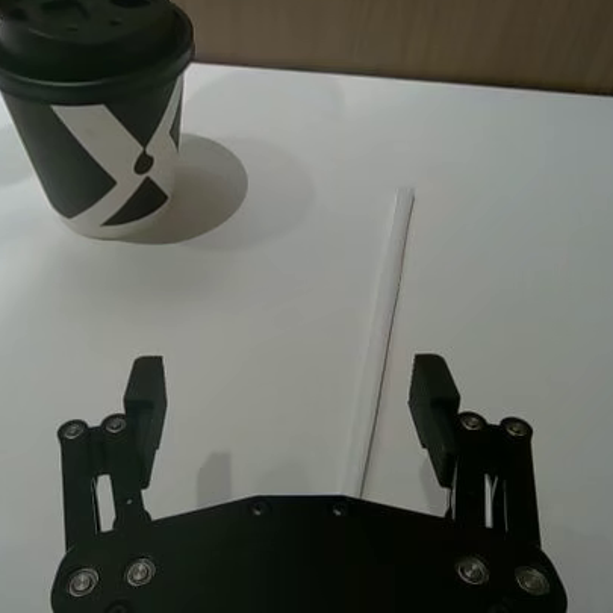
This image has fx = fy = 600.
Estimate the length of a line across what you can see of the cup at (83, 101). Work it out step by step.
Real size ≈ 7.8 cm
Endpoints: (0, 89), (181, 115)
Apparent size = √((181 - 0)² + (115 - 89)²) = 183 px
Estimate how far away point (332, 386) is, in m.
0.249
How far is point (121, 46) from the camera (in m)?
0.230
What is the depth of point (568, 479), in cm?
22.4
